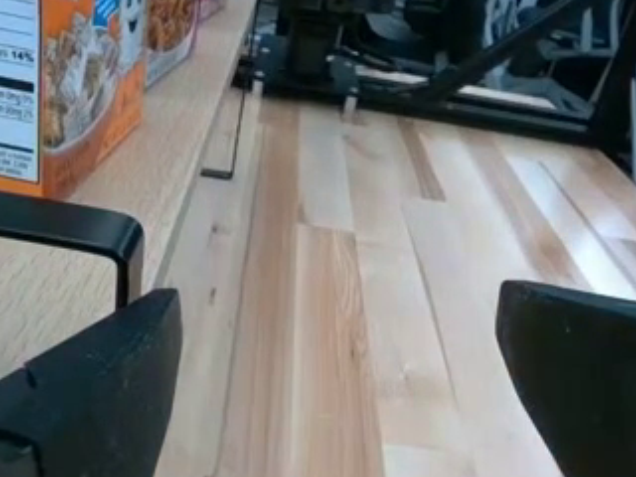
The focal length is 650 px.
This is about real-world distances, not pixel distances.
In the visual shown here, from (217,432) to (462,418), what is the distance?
130 millimetres

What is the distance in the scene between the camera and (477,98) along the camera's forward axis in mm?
774

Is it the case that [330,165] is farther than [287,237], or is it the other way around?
[330,165]

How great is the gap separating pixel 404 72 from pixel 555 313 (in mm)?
694

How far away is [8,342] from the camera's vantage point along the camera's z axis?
4.44 inches

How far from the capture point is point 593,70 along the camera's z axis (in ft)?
2.494

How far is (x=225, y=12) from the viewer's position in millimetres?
378

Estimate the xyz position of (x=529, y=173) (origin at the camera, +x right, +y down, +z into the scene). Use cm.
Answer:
(21.8, -6.8, 67.9)

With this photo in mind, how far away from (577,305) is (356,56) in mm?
691

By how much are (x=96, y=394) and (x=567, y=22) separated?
0.748 meters

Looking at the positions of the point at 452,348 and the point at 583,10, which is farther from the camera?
the point at 583,10

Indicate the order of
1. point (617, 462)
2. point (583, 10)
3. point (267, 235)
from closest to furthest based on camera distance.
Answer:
point (617, 462), point (267, 235), point (583, 10)

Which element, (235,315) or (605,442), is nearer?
(605,442)

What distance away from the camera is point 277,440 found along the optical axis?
0.990ft

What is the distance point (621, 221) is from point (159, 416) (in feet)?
1.997

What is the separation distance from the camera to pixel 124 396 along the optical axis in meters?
0.081

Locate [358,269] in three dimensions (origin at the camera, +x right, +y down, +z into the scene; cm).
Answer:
(2.7, 2.0, 44.6)

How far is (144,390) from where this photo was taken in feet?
0.286

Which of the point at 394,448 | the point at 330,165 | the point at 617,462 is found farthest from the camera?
the point at 330,165

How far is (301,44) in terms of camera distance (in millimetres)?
692

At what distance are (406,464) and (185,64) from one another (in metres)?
0.210

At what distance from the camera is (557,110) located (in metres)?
0.769

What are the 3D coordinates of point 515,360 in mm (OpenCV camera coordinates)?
(30, 19, 103)
